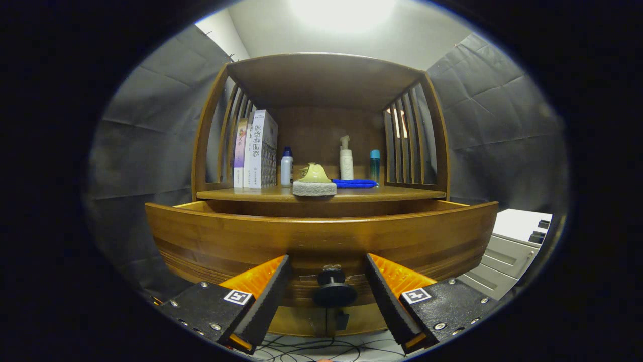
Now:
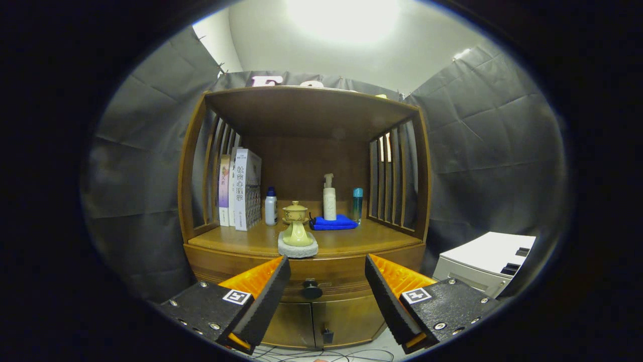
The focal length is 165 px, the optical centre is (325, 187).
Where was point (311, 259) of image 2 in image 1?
[328, 202]
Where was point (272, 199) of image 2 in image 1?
[288, 159]
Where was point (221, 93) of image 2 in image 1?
[239, 63]
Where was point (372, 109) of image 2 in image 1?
[382, 74]
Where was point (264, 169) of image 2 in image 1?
[280, 136]
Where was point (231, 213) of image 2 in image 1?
[246, 173]
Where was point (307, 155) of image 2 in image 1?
[323, 122]
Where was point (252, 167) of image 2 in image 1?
[270, 128]
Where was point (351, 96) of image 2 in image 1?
[361, 61]
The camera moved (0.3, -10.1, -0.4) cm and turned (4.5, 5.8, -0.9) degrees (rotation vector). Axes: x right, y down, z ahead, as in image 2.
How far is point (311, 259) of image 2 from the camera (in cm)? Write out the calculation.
In image 1: (328, 202)
Lens distortion: too large to triangulate
Depth by eye ≈ 27.0 cm
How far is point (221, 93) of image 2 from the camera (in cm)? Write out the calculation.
In image 1: (239, 63)
Lens distortion: too large to triangulate
Depth by eye ≈ 26.0 cm
